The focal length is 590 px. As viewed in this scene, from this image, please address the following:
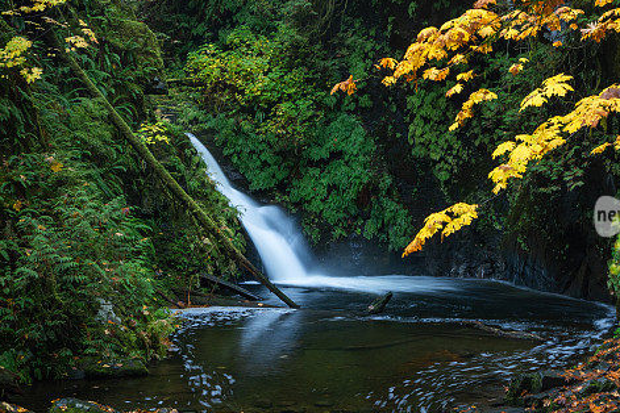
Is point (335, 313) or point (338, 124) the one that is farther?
point (338, 124)

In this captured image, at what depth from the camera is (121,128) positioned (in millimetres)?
9649

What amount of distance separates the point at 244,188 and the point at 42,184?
339 inches

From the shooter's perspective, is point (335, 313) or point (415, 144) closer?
point (335, 313)

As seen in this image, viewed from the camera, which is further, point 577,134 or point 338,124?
point 338,124

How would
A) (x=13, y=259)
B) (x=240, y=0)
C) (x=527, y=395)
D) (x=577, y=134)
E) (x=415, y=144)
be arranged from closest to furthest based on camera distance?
(x=527, y=395)
(x=13, y=259)
(x=577, y=134)
(x=415, y=144)
(x=240, y=0)

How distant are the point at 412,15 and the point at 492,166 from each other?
455cm

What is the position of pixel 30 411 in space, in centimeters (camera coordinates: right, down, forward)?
(-228, 168, 499)

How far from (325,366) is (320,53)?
11508 millimetres

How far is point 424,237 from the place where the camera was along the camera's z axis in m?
3.74

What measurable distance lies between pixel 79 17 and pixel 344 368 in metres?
7.98

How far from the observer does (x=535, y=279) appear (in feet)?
38.2

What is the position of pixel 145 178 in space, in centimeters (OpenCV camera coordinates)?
(-277, -47, 1023)

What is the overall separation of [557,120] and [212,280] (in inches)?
329

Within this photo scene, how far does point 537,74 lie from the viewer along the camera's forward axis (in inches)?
405

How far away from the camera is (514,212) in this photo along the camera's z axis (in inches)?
436

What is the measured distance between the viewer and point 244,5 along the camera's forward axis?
1871cm

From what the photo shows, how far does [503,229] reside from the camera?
12.5m

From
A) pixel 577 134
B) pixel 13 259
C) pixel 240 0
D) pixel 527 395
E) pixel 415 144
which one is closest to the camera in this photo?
pixel 527 395

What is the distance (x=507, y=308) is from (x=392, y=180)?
5358 millimetres

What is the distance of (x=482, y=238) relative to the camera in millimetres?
13081

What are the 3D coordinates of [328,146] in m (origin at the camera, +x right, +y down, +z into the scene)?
(0.52, -1.58, 15.56)

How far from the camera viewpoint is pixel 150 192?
10.3 m
